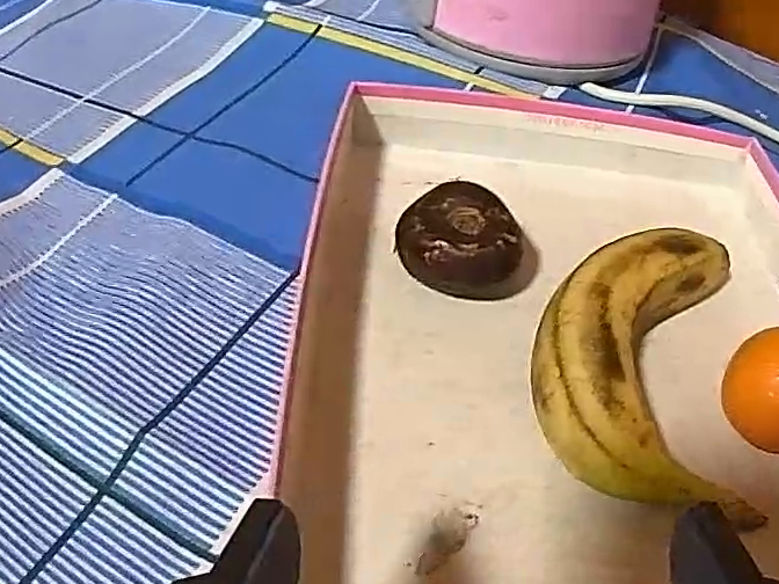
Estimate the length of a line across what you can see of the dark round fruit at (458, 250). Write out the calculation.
True size ≈ 4.0 cm
Edge pixels: (416, 280), (511, 214)
Size in the image = √((511 - 416)² + (280 - 214)²) = 116 px
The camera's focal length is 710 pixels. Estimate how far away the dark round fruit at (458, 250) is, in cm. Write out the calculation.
Depth = focal length × true size / size in the image = 710 × 4.0 / 116 = 24.5 cm
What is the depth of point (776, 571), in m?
0.190
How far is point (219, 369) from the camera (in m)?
0.212
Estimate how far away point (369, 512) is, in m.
0.185
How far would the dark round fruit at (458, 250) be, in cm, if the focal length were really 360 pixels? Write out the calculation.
Depth = focal length × true size / size in the image = 360 × 4.0 / 116 = 12.4 cm
